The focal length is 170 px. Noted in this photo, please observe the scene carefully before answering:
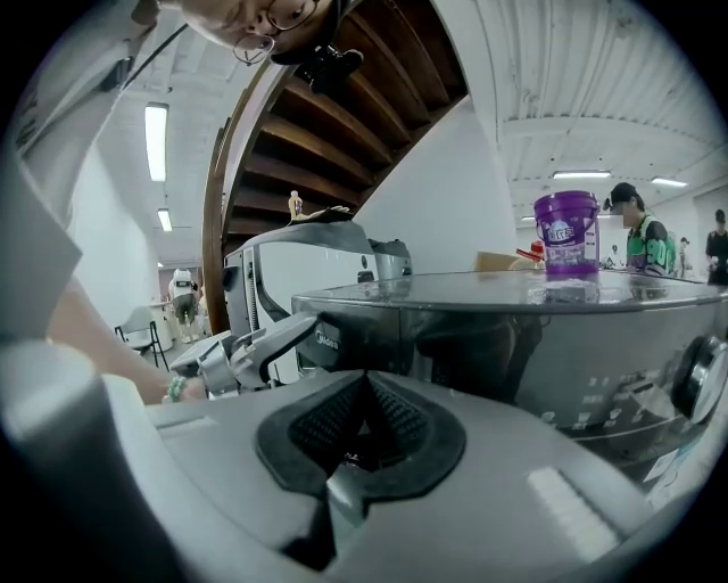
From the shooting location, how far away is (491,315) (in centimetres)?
9.8

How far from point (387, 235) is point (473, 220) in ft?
2.626

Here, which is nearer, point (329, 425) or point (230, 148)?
point (329, 425)

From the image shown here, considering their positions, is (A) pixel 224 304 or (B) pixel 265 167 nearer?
(B) pixel 265 167

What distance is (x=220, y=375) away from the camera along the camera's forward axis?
5.37 inches

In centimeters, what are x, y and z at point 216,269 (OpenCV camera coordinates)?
(-119.5, -13.1, 109.9)

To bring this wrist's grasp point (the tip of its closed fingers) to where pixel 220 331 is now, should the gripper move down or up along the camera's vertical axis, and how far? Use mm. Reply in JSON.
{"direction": "down", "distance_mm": 317}

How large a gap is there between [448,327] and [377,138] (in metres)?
1.730

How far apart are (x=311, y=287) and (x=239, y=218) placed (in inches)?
49.85

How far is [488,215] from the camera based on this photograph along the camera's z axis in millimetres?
1167

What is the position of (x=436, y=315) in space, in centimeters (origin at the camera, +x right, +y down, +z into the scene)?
(4.9, 2.1, 11.6)

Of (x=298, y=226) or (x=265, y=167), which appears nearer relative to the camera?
(x=298, y=226)

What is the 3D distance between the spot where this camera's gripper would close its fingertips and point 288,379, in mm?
547

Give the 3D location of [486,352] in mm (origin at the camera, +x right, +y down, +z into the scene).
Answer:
(83, 46, 101)

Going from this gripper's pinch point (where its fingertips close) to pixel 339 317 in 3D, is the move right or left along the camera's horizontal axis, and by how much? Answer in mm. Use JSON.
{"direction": "left", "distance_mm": 22}

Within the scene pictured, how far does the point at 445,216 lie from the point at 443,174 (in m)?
0.390

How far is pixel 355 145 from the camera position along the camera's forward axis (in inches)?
45.75

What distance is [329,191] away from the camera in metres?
1.413

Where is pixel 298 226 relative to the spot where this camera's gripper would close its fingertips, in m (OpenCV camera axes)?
(-0.228, -0.257, 0.438)

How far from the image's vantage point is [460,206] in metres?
1.267

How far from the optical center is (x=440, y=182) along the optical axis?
130.8 centimetres

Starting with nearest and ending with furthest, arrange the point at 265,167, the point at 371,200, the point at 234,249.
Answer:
the point at 265,167 < the point at 234,249 < the point at 371,200

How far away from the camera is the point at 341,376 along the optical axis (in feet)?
0.310

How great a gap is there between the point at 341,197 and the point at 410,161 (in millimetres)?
750

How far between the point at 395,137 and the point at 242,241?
5.574ft

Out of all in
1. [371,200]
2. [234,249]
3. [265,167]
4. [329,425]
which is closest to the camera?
[329,425]

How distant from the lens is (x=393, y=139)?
1.280 meters
